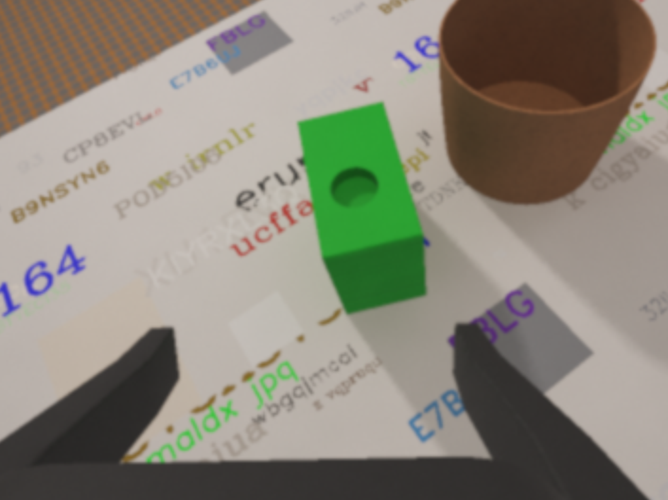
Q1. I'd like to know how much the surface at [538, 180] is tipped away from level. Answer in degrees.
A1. 86

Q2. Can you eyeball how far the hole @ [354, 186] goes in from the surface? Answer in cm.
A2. 0.7

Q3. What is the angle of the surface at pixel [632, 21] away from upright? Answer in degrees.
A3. 1

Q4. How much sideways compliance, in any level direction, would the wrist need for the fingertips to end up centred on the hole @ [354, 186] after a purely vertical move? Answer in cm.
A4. 6.6

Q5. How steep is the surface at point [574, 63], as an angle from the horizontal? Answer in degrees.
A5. 86

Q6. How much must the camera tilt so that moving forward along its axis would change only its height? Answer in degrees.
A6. 29

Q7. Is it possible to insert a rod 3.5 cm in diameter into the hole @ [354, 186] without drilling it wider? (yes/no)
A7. no

